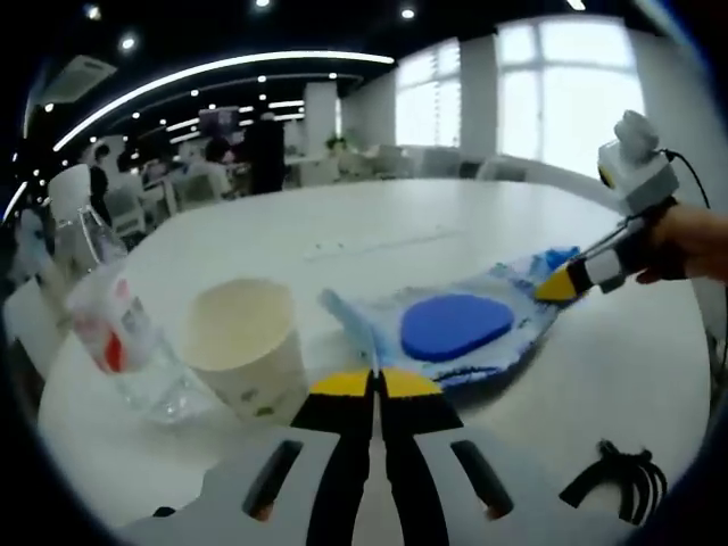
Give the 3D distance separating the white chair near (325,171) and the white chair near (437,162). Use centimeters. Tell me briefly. Between the white chair near (325,171) and the white chair near (437,162), the distance is 135.3 centimeters.
